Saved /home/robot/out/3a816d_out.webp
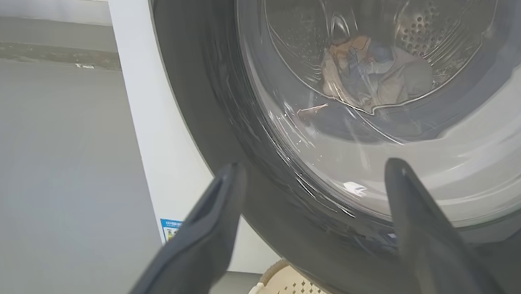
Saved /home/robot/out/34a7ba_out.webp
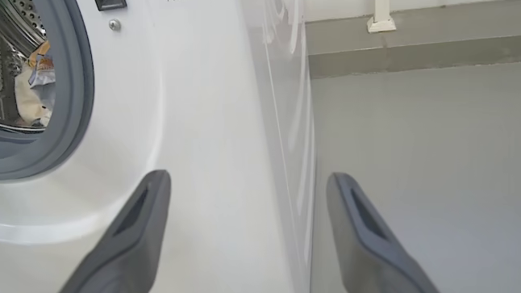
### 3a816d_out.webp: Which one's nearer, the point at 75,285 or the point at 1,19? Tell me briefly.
Looks like the point at 75,285.

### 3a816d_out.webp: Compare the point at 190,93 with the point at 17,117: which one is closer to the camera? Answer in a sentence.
It's the point at 190,93.

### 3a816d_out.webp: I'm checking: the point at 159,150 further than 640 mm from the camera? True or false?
false

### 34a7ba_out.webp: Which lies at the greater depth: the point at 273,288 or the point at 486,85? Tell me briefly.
The point at 486,85, I'd say.

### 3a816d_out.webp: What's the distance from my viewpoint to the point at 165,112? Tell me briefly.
About 441 mm.

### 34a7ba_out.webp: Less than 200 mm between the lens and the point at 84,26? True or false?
false

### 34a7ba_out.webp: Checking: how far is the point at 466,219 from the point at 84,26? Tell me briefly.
approx 601 mm

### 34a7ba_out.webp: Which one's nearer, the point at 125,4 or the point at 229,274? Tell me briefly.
The point at 125,4, by the look of it.

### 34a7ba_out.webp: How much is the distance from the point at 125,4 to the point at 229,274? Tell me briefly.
~273 mm

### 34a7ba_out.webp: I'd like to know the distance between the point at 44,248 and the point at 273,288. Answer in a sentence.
The distance is about 252 mm.

